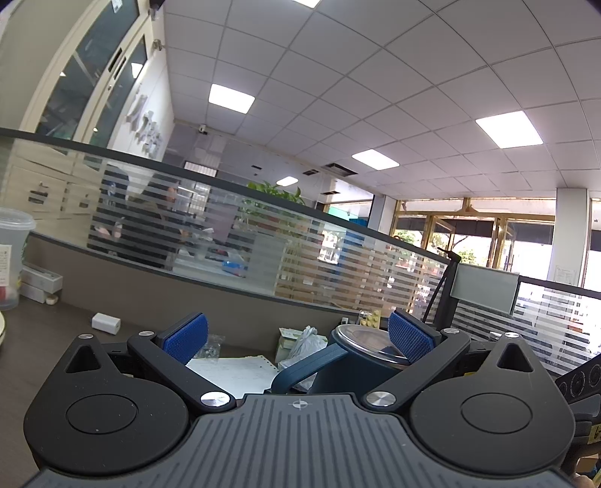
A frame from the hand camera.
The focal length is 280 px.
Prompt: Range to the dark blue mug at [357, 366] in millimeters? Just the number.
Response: 120

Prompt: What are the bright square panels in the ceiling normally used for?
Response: They are used to light the room.

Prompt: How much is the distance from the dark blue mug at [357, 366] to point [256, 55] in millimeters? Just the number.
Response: 2730

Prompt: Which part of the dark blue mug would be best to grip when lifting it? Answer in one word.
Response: Handle

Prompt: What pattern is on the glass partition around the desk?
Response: Horizontal frosted stripes

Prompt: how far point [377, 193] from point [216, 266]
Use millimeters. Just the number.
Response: 5058

